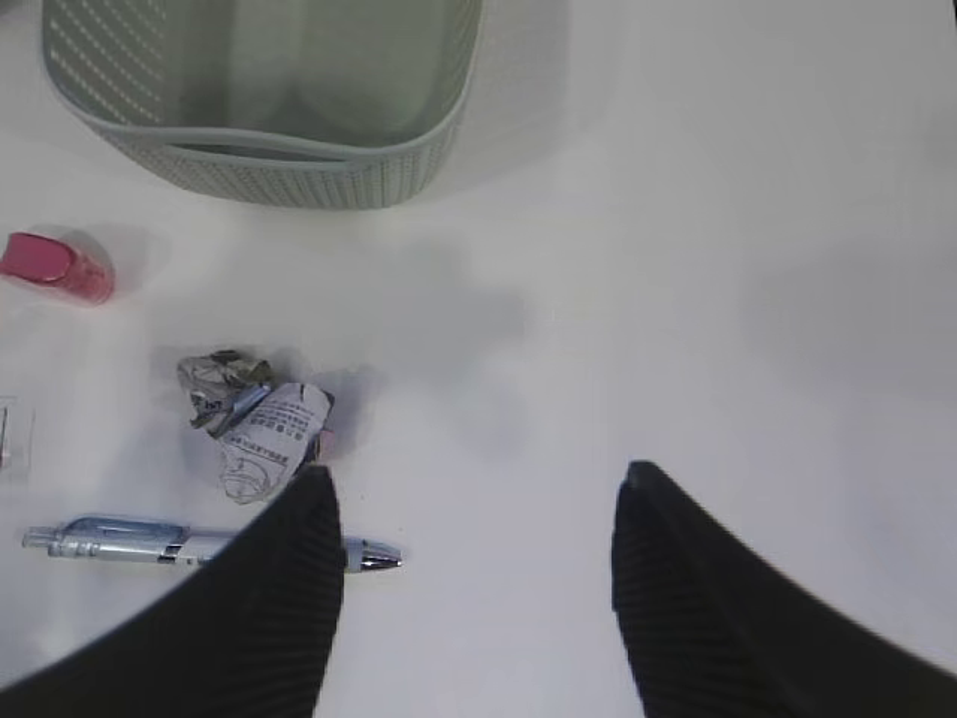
1. To look directly at the woven-look basket @ (287, 103), should a person facing the camera head-on turn left or right?
A: right B: left
A
2. Compared with the spot now at the image centre, does the woven-look basket @ (287, 103) slip out of the picture earlier or later when the camera turns left?
A: later B: earlier
A
